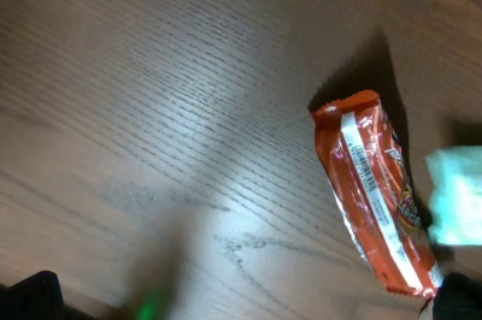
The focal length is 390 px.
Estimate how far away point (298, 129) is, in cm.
26.4
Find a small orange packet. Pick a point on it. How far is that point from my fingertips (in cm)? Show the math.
Where the fingertips would meet: pixel (242, 294), depth: about 9.5 cm
Small orange packet: pixel (357, 141), depth: about 23.1 cm
Ahead = object depth - fingertip depth = 23.1 - 9.5 = 13.6 cm
Right of the fingertips: about 6.7 cm
Down from the fingertips: about -4.2 cm
Total distance = sqrt(ahead^2 + right^2 + down^2) = sqrt(13.6^2 + 6.7^2 + (-4.2)^2) = 15.7 cm
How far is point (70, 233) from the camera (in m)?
0.34
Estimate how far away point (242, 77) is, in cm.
25.2
